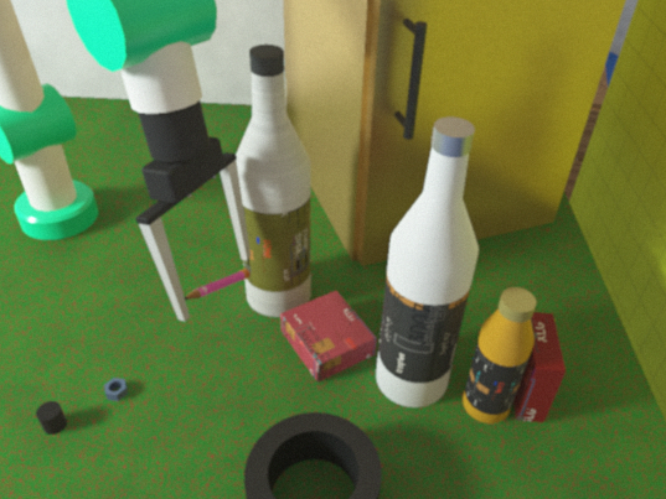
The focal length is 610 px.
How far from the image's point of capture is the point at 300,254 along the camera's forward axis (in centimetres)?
66.3

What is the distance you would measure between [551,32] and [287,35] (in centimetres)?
37.3

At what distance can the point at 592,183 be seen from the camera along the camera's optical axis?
1.116 meters

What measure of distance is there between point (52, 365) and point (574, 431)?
1.759 ft

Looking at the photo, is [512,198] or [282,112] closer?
[282,112]

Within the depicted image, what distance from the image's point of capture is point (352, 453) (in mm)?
532

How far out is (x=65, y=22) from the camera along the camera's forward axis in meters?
1.002

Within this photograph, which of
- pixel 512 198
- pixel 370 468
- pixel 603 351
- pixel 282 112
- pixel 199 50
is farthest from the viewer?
pixel 199 50

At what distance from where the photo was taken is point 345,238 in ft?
2.600

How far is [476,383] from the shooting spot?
583 mm

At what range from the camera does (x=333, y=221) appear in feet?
2.726

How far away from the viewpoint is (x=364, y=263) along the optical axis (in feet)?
2.529

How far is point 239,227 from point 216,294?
0.159 meters

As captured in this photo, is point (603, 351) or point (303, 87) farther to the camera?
point (303, 87)

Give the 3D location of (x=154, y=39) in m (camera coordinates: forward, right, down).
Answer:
(0.432, -0.123, -0.146)

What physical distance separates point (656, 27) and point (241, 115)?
671 mm

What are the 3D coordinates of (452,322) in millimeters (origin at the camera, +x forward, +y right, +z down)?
(545, 107, 65)

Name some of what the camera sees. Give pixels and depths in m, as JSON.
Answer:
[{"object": "cap", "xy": [51, 417], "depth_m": 0.580}, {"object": "box", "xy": [328, 334], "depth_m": 0.652}, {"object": "nut", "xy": [113, 385], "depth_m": 0.630}]
